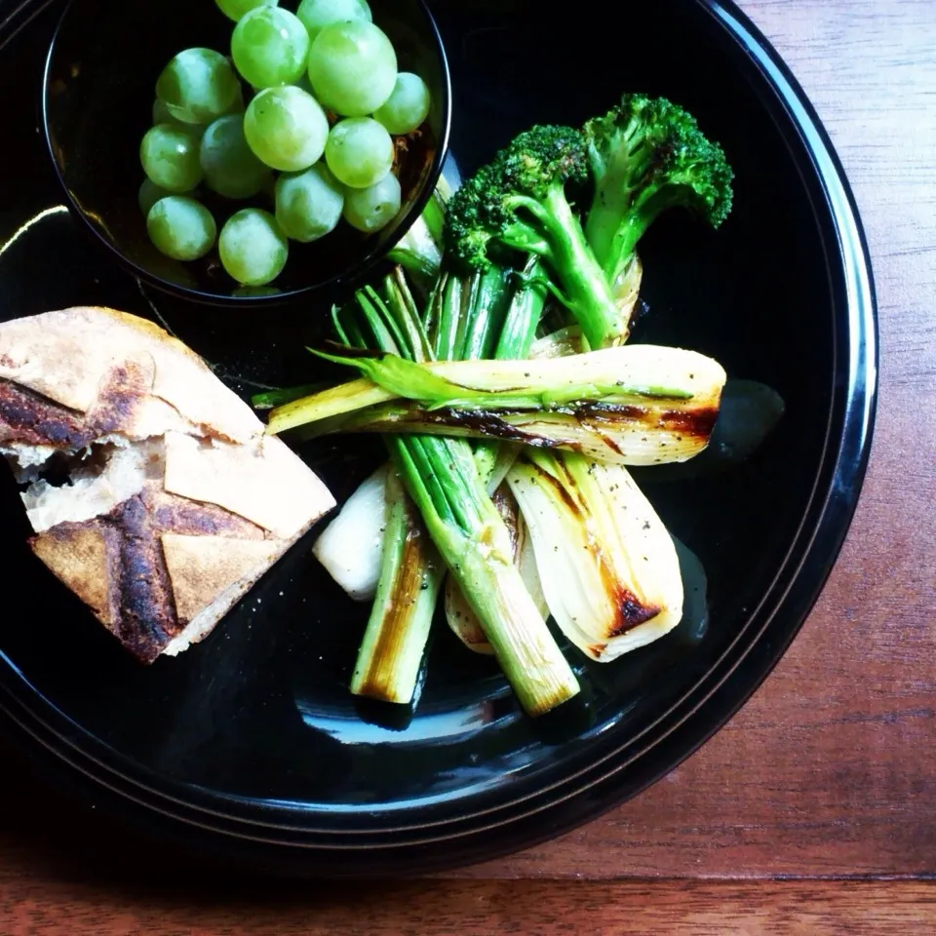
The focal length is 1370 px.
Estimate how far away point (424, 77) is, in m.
0.360
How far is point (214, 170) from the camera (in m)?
0.352
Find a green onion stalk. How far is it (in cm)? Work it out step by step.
Location: (453, 505)
Edge pixels: (399, 275), (527, 712)
Apparent size = sqrt((527 - 399)^2 + (712 - 275)^2) = 455 px
Actual size ≈ 12.5 cm
Distance from the camera = focal length * actual size / apparent size = 1370 * 12.5 / 455 = 37.6 cm
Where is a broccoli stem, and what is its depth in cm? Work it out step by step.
Location: (581, 274)
Edge pixels: (550, 188), (608, 346)
Apparent size = sqrt((608 - 550)^2 + (346 - 188)^2) = 168 px
Actual size ≈ 4.7 cm
Distance from the camera = focal length * actual size / apparent size = 1370 * 4.7 / 168 = 38.3 cm
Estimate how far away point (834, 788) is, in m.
0.411
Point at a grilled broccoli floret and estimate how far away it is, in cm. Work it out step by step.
Location: (535, 223)
Edge pixels: (496, 157), (609, 342)
Apparent size = sqrt((609 - 496)^2 + (342 - 157)^2) = 217 px
Actual size ≈ 6.0 cm
Distance from the camera = focal length * actual size / apparent size = 1370 * 6.0 / 217 = 37.9 cm
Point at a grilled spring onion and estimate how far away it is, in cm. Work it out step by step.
Location: (548, 404)
Edge pixels: (275, 411), (720, 396)
Apparent size = sqrt((720 - 275)^2 + (411 - 396)^2) = 445 px
Actual size ≈ 12.2 cm
Distance from the camera = focal length * actual size / apparent size = 1370 * 12.2 / 445 = 37.6 cm
